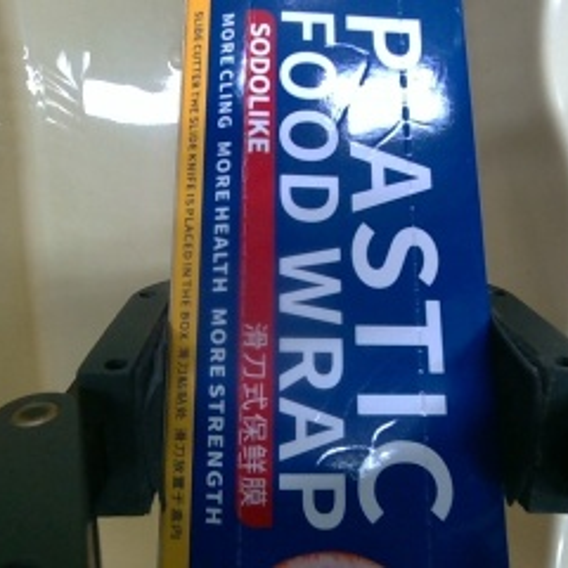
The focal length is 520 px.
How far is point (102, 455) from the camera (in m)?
0.07
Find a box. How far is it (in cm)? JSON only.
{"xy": [332, 410], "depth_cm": 8.1}
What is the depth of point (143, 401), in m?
0.07
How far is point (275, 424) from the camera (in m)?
0.08
